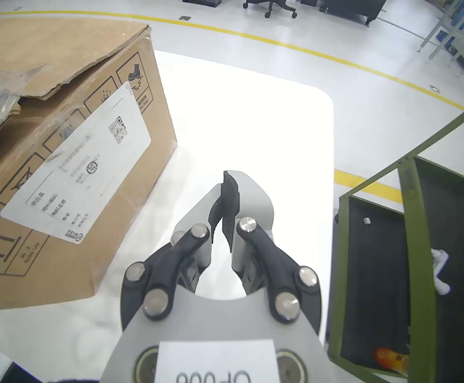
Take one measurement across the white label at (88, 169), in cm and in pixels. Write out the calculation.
Physical span ~ 13.0 cm
Edges: (37, 230), (139, 111)
Span in pixels = sqrt((139 - 37)**2 + (230 - 111)**2) = 157 px
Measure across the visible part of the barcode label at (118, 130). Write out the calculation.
Physical span ~ 1.7 cm
Edges: (113, 121), (123, 137)
Span in pixels = sqrt((123 - 113)**2 + (137 - 121)**2) = 19 px
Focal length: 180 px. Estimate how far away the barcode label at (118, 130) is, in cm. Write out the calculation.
Distance from the camera = focal length * physical span / span in pixels = 180 * 1.7 / 19 = 16.1 cm
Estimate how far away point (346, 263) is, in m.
0.665
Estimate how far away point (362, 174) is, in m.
1.050
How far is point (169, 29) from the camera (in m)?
1.731
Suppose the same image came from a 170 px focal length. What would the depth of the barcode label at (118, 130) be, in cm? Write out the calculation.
Distance from the camera = focal length * physical span / span in pixels = 170 * 1.7 / 19 = 15.2 cm
